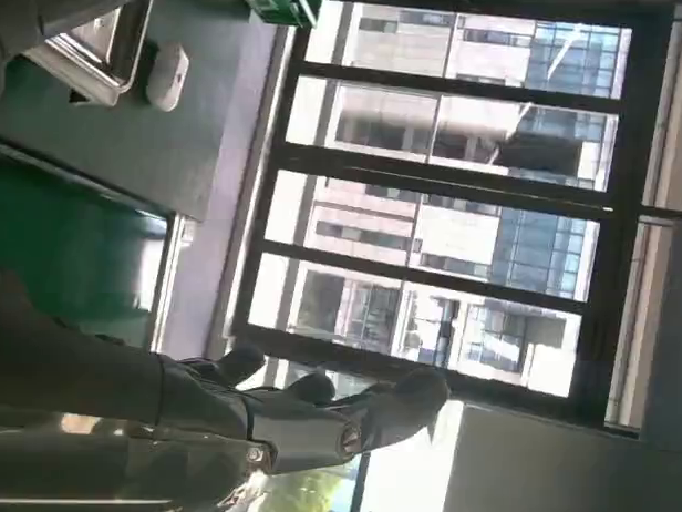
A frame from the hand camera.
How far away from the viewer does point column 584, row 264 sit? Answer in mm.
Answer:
Approximately 2631 millimetres
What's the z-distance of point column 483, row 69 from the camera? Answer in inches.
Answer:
Approximately 114.7 inches
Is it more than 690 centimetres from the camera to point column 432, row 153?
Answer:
No
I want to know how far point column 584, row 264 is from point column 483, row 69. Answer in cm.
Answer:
Approximately 128.1 centimetres
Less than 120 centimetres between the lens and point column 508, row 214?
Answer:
No
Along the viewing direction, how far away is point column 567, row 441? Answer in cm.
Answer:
Approximately 242.1 centimetres
